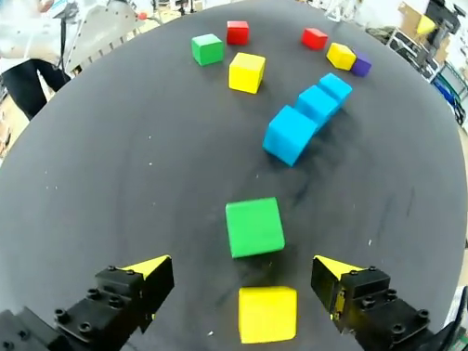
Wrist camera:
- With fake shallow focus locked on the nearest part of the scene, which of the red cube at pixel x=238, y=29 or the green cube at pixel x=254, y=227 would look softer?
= the red cube
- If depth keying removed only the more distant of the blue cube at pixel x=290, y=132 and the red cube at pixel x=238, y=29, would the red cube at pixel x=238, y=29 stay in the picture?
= no
